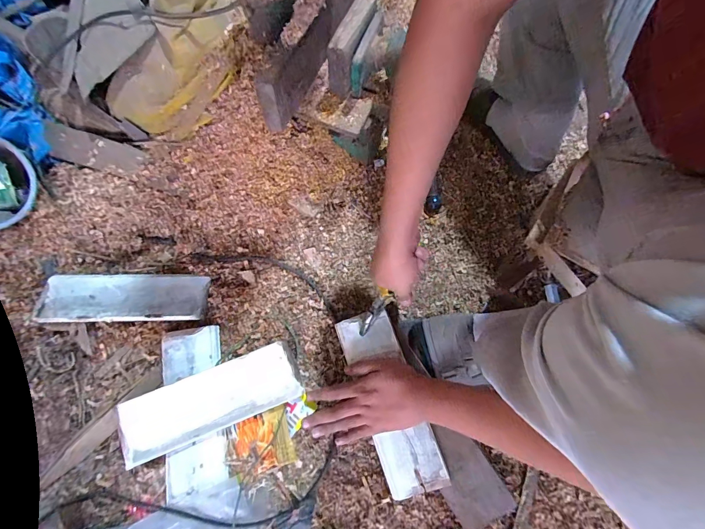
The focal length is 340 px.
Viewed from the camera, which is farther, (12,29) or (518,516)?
(12,29)

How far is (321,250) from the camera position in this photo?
2.074 feet

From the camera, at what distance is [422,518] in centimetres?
51.2

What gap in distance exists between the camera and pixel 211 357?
0.551 m

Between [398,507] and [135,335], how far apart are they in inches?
19.87

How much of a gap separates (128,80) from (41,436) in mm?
622

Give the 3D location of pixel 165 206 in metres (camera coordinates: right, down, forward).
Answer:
(-0.364, -0.113, 0.659)

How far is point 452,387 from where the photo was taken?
1.479 ft

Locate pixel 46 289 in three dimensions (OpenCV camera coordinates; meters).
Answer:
(-0.526, 0.044, 0.583)

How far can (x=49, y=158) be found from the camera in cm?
66.2

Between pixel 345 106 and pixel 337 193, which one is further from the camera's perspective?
pixel 337 193

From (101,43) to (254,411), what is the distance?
2.229 feet

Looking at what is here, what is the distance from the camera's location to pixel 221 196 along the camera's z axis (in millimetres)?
624

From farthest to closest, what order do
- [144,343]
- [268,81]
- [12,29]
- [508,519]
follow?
[12,29] → [144,343] → [508,519] → [268,81]

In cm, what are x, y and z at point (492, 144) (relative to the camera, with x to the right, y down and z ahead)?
(28.6, -24.6, 69.6)

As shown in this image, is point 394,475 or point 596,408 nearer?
point 596,408

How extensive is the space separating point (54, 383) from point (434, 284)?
0.686 m

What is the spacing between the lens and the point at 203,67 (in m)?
0.585

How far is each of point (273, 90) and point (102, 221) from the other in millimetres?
451

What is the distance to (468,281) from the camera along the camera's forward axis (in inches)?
25.89

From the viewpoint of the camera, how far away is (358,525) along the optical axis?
509 mm

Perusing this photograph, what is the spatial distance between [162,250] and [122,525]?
437 millimetres

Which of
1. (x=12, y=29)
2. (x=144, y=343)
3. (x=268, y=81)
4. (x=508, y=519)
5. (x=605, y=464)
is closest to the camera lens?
(x=605, y=464)
